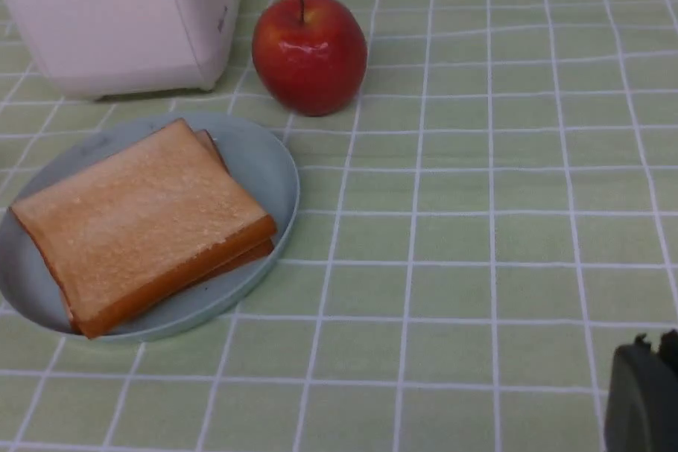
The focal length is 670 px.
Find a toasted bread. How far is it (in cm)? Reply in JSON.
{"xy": [152, 217], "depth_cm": 38.9}
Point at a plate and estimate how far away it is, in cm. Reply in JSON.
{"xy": [258, 158], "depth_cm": 45.2}
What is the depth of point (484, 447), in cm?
31.2
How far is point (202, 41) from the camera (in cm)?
47.0
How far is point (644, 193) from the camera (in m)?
0.406
